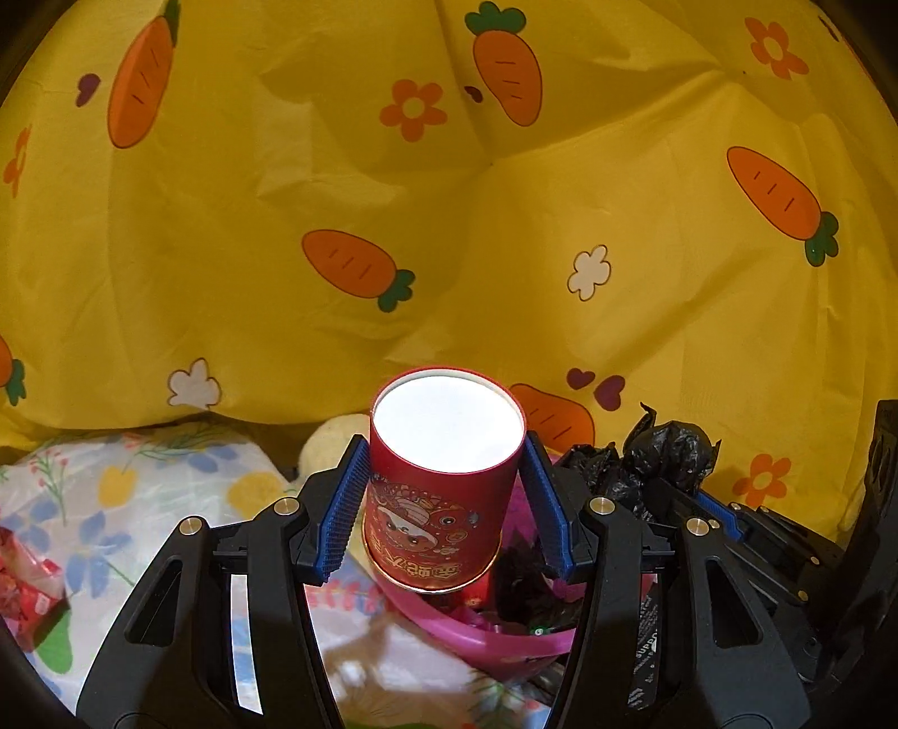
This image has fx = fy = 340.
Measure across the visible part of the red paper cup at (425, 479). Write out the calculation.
Actual size ≈ 4.6 cm
Opposite edges: (371, 476), (513, 485)
Size in the image = √((513 - 371)² + (485 - 476)²) = 142 px
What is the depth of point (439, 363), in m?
0.538
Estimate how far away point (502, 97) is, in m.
0.340
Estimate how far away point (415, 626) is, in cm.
20.3
